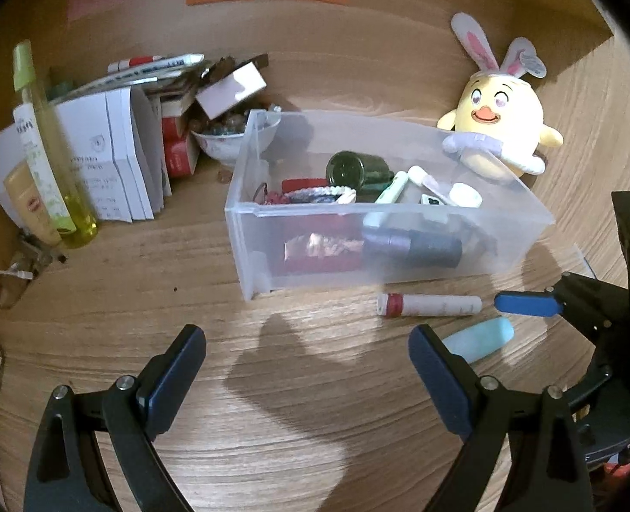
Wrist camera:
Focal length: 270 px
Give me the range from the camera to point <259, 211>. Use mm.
121
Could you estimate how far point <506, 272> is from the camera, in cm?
21.2
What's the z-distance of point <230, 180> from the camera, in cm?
26.9
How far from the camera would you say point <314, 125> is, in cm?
24.0
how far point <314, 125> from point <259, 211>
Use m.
0.163
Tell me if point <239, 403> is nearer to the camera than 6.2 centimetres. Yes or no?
No
